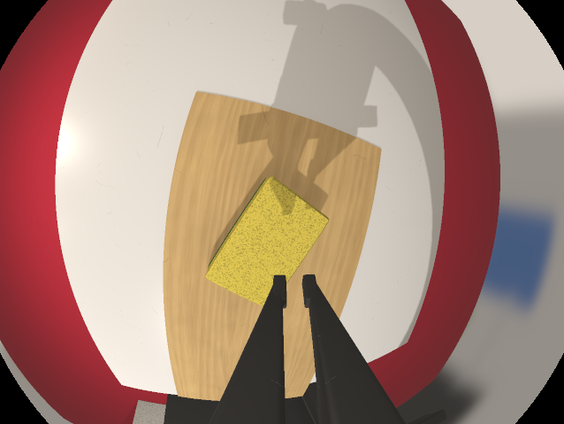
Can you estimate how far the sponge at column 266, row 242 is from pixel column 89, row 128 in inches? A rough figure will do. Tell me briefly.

Just about 9 in.

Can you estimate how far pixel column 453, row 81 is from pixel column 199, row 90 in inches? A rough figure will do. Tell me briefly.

Just about 108 in.

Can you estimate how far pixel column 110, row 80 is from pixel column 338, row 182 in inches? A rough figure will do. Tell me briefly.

Just about 11 in.

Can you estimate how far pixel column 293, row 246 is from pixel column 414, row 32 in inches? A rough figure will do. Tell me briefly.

Just about 19 in.

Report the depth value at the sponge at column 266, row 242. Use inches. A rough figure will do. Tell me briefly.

Roughly 6 in from the viewpoint.

